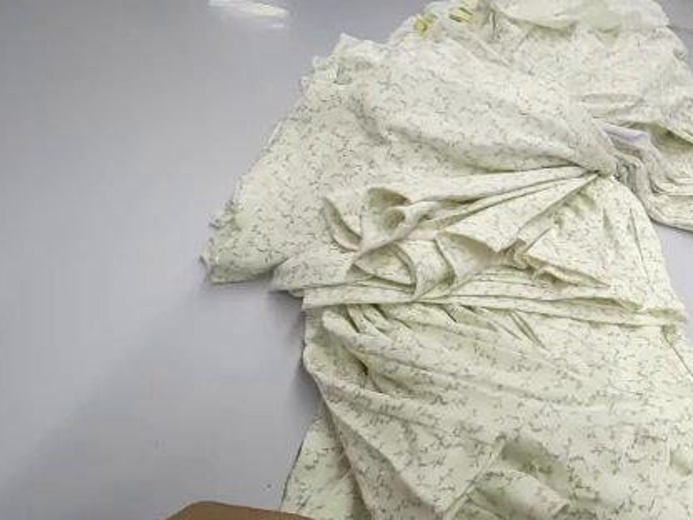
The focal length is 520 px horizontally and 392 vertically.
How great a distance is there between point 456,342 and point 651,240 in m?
0.184

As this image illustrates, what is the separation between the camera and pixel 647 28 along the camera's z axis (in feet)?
1.343

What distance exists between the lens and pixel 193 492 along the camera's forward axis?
27.6 cm

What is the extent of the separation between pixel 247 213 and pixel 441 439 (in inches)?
8.70

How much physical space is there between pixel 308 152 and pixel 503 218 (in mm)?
141

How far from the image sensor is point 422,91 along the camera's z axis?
333 millimetres

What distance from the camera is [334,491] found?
0.253 metres

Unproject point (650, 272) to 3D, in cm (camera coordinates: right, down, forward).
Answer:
(20.3, 1.1, 31.4)

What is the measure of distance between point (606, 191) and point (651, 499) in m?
0.272

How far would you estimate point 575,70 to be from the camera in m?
0.390

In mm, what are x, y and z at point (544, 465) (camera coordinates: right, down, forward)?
(78, 110, 193)

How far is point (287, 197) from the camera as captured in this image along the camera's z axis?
0.356 metres

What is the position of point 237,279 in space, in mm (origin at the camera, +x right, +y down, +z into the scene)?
(-70, 18, 387)

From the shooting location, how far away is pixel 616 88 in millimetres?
389

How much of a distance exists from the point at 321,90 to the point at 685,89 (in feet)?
1.076

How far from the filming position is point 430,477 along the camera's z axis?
19.9 centimetres

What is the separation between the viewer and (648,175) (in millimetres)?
416

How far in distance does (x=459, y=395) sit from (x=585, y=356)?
8.4 cm
